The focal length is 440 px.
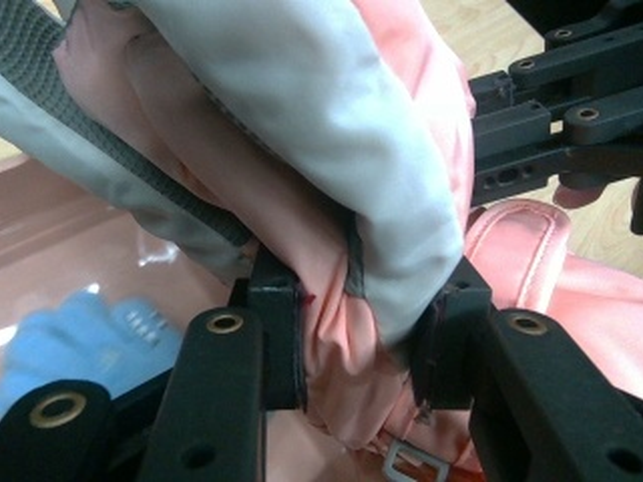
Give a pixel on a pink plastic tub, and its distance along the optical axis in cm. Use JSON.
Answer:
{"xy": [5, 262], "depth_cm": 24.6}

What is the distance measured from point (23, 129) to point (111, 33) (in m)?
0.025

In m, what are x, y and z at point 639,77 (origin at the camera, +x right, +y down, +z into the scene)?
(0.092, -0.048, 0.128)

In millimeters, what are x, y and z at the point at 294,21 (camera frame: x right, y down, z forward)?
(-3, -27, 53)

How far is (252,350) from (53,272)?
0.778 ft

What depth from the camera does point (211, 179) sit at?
0.079m

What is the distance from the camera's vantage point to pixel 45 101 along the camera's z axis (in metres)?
0.076

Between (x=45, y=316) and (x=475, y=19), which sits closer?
(x=45, y=316)

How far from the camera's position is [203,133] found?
0.075 meters

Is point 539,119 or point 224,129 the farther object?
point 539,119

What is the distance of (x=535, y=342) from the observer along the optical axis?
6.9 centimetres

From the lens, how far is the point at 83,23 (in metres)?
0.069

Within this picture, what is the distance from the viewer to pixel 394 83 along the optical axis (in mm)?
63

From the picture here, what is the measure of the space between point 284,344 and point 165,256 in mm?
219

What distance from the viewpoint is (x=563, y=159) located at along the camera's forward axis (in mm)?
118

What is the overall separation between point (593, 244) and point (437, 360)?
41.5cm

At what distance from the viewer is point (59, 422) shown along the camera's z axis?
5.5 centimetres
